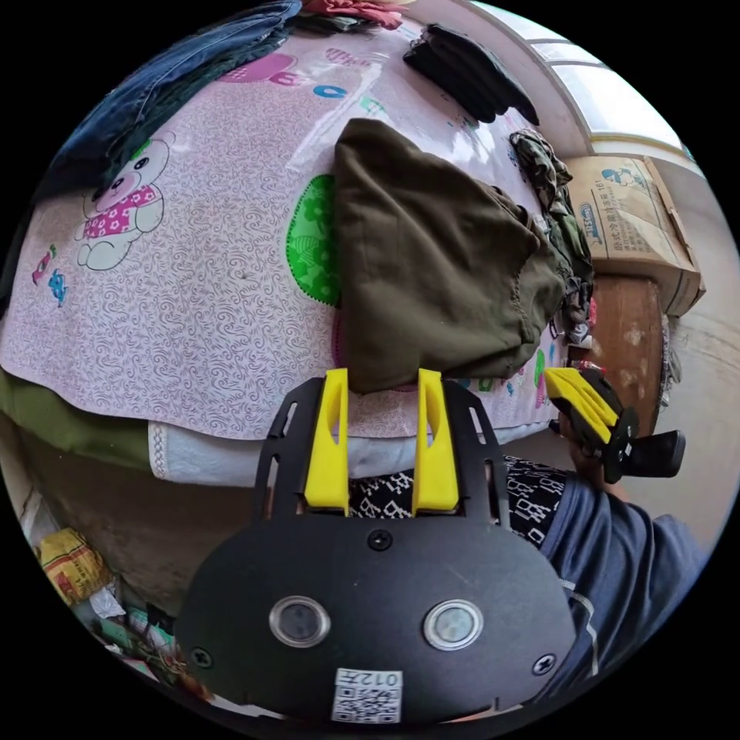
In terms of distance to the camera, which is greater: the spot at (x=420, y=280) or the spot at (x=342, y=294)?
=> the spot at (x=420, y=280)
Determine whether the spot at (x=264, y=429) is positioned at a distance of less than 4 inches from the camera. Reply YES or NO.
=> NO
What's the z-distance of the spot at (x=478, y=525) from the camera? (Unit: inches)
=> around 1.9 inches
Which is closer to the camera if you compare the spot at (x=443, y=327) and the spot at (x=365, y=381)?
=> the spot at (x=365, y=381)
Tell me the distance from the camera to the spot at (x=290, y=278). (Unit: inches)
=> around 6.6 inches
